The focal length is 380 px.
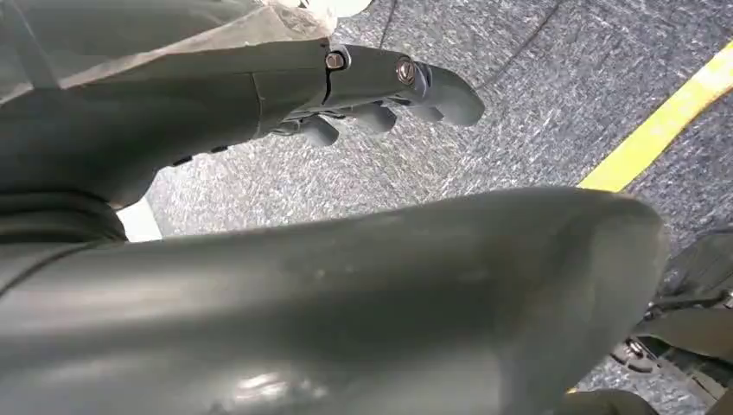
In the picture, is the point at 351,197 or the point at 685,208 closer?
the point at 685,208

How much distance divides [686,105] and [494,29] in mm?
254

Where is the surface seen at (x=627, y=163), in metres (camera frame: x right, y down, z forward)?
(0.322, -0.057, 0.456)

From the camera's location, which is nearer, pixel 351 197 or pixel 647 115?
pixel 647 115

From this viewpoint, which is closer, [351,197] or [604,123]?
[604,123]

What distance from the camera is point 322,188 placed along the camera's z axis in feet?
2.682

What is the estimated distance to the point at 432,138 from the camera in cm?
62.6

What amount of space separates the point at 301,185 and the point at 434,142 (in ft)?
1.174

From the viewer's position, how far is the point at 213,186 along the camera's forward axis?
1.118 meters

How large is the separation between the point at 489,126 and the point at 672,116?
0.701 feet

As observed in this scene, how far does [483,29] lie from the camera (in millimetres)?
547

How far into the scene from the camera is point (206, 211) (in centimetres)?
116.5

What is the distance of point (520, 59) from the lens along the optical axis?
51.9cm

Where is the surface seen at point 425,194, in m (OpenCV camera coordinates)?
(0.104, -0.026, 0.650)

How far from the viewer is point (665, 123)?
430 millimetres

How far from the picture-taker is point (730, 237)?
404mm

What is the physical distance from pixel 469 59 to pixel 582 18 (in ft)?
0.497

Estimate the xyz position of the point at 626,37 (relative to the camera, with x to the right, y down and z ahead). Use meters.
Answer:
(0.310, -0.205, 0.441)

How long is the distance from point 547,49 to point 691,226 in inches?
10.90

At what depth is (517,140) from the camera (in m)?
0.536

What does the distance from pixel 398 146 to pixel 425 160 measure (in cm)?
6.1
